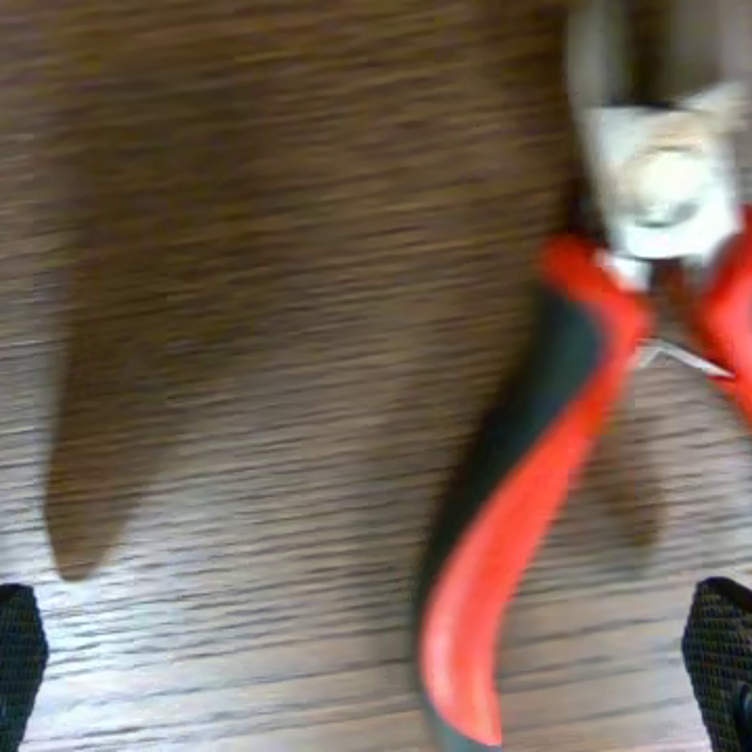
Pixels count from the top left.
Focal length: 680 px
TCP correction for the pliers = 30 millimetres to the right, 66 millimetres up
